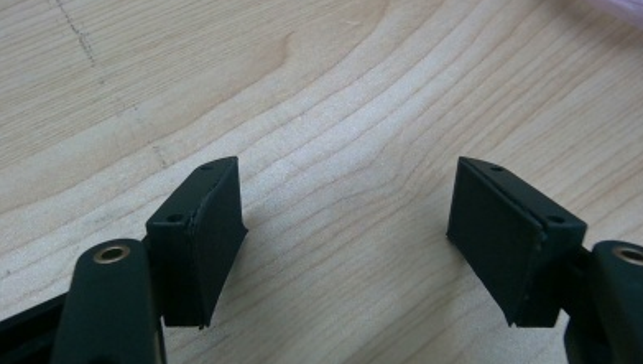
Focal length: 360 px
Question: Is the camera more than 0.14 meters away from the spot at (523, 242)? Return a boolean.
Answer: false

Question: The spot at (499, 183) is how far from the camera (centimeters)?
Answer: 7.7

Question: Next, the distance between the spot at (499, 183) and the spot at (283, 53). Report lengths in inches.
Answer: 3.8

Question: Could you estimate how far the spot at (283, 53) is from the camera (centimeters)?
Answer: 14.1

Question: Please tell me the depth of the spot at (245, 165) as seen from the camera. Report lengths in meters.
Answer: 0.117

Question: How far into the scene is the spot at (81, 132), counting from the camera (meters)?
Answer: 0.123

